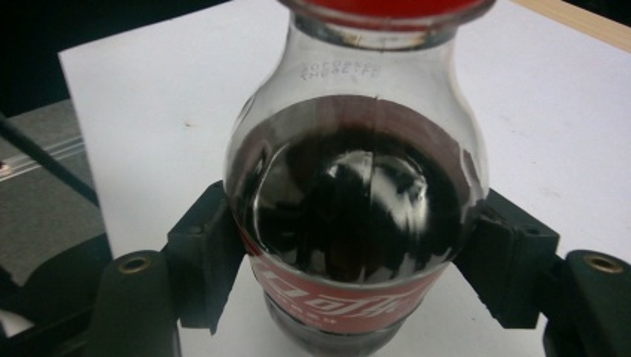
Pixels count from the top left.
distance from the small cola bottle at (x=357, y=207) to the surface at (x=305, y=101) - 0.025 m.
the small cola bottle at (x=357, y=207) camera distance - 0.068 m.
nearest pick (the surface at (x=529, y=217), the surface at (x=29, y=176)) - The surface at (x=529, y=217).
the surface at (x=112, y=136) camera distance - 0.281 m.
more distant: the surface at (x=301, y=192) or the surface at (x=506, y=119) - The surface at (x=506, y=119).
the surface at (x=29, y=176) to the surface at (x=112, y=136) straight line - 1.171 m.
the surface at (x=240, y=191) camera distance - 0.077 m.
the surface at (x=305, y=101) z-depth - 0.069 m.
